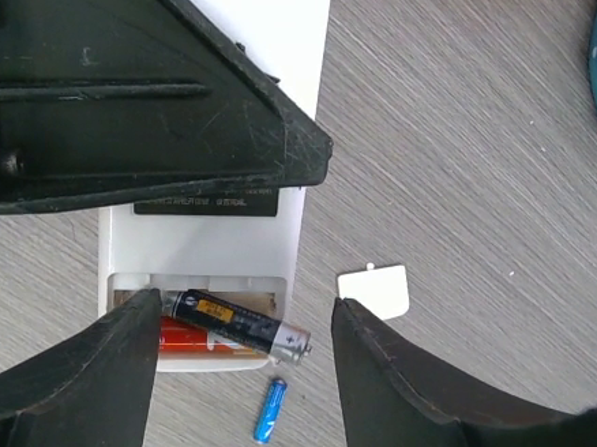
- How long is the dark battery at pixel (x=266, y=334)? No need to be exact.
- 0.04m.
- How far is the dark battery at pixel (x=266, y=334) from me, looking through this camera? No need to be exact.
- 0.15m.
